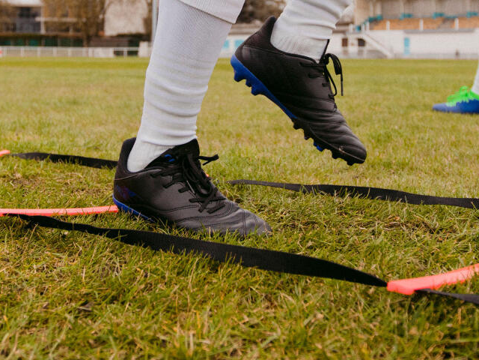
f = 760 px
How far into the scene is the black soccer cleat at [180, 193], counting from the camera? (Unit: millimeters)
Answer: 1140 millimeters.
